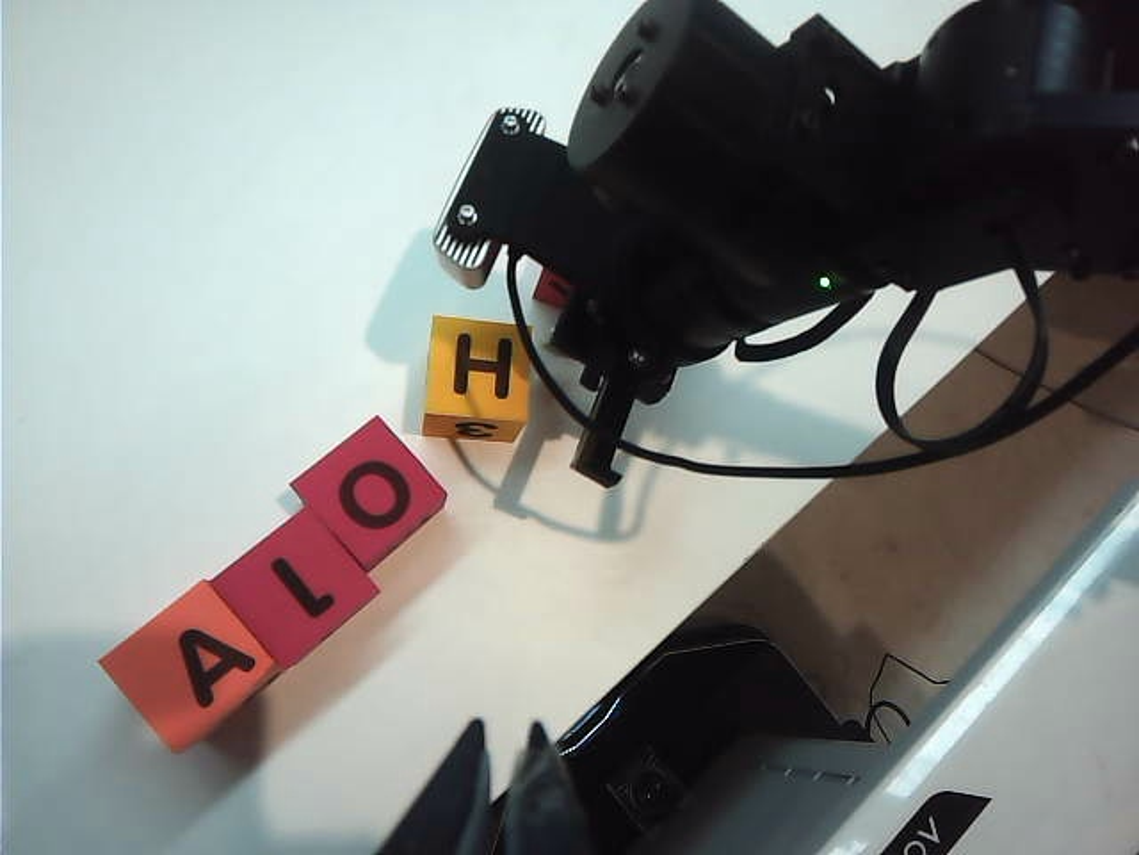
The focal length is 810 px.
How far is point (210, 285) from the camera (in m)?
0.43
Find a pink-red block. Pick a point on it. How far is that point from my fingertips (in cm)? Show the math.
Where the fingertips would meet: pixel (505, 753), depth ~ 9.5 cm
Pink-red block: pixel (369, 488), depth ~ 37.5 cm
Ahead = object depth - fingertip depth = 37.5 - 9.5 = 28.0 cm
Right of the fingertips ~ -9.1 cm
Down from the fingertips ~ -1.0 cm
Distance = sqrt(ahead**2 + right**2 + down**2) = sqrt(28.0**2 + (-9.1)**2 + (-1.0)**2) = 29.5 cm
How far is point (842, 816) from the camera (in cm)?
45.7
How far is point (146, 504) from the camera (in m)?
0.40
